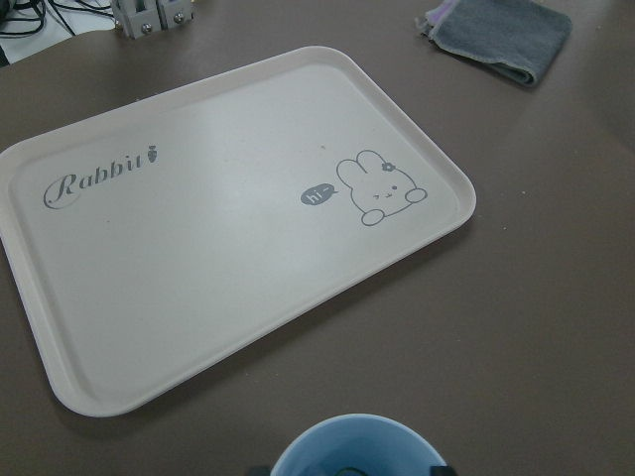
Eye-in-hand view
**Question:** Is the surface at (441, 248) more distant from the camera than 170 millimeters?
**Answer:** Yep

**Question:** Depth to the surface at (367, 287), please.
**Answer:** Approx. 344 millimeters

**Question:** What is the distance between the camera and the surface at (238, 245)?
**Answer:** Approx. 357 millimeters

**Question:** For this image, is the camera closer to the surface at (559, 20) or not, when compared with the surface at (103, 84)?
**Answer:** Nope

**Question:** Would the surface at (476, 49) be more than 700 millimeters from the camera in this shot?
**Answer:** Nope

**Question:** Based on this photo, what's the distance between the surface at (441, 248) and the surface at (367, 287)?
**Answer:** Approx. 70 millimeters

